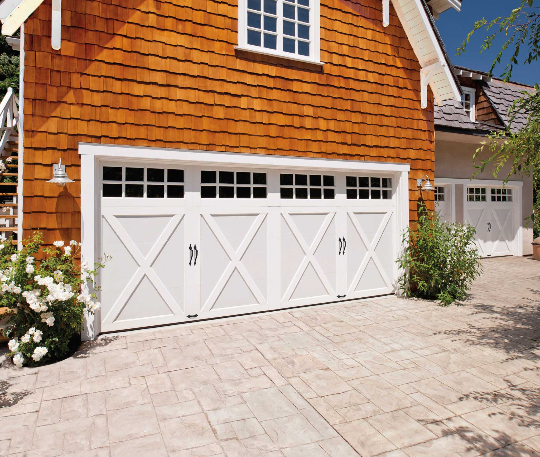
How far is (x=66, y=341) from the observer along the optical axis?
399 cm

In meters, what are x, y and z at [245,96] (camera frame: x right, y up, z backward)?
(-0.34, 1.82, -5.29)

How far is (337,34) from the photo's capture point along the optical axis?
5973mm

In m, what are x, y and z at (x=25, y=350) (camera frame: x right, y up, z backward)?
(-2.38, -1.18, -3.74)

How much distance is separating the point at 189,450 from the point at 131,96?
12.8 feet

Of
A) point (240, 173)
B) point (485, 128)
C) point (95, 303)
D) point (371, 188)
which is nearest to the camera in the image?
point (95, 303)

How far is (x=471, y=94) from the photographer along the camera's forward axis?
1053 centimetres

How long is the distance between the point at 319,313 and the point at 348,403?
8.43 feet

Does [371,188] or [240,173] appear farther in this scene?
[371,188]

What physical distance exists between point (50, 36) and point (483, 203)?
35.1ft

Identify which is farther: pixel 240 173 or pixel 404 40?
pixel 404 40

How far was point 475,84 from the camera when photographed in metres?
10.5

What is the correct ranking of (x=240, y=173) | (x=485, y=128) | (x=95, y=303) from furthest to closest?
(x=485, y=128)
(x=240, y=173)
(x=95, y=303)

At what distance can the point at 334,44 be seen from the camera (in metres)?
5.95

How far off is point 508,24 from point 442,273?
3.93m

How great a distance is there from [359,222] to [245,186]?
210cm

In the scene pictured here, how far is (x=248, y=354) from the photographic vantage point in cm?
408

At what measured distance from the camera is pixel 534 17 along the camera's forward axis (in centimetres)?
357

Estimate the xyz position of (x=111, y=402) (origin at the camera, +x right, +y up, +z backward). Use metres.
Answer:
(-1.28, -1.40, -3.10)

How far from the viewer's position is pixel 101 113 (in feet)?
14.8

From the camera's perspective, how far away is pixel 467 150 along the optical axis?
10.1 metres

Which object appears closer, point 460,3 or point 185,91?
point 185,91

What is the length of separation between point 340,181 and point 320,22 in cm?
242
